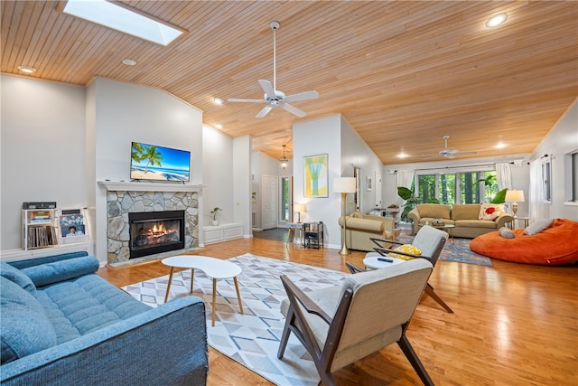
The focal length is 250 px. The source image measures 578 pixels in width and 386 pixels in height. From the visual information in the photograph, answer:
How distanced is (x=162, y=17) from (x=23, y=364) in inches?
141

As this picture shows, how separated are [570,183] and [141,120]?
844 cm

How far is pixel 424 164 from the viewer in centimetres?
934

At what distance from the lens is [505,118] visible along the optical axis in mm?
5723

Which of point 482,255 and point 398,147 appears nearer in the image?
point 482,255

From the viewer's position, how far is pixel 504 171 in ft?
26.2

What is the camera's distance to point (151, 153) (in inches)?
199

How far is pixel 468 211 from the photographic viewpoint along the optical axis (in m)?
7.47

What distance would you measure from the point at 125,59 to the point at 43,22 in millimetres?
1030

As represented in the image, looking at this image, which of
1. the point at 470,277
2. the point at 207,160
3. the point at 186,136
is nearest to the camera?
the point at 470,277

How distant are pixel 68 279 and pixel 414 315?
11.0 ft

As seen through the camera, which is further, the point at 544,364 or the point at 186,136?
the point at 186,136

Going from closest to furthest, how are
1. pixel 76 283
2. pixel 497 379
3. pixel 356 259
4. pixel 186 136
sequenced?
pixel 497 379 < pixel 76 283 < pixel 356 259 < pixel 186 136

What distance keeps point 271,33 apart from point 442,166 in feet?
26.4

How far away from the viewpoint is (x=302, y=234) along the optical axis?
237 inches

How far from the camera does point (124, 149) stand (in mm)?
4770

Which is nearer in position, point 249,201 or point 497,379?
point 497,379

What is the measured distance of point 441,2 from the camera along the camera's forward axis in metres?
2.86

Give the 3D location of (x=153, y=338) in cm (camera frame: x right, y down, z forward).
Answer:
(-58, 62, 108)

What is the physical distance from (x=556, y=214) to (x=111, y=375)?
25.7 ft

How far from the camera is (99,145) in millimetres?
4465

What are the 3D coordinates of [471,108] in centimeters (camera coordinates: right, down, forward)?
(378, -176, 523)

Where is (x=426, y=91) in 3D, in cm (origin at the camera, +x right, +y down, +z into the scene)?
(257, -189, 473)
